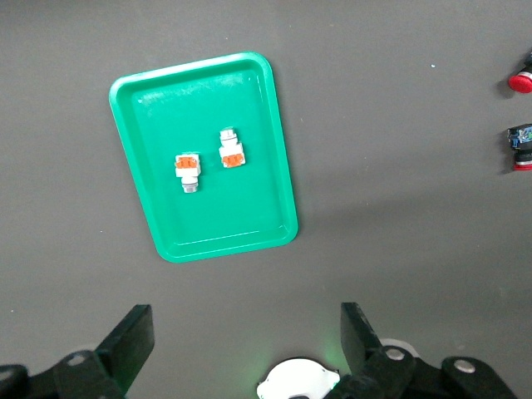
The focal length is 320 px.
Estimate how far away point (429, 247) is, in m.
0.626
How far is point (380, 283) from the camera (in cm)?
65.0
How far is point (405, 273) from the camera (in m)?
0.644
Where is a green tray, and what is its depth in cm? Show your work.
Location: (172, 111)
Edge pixels: (186, 64), (224, 254)
Size in the image = √((224 - 186)² + (254 - 64)²) = 194 px
Real size ≈ 33.0 cm
Depth = focal length × real size / size in the image = 320 × 33.0 / 194 = 54.4 cm
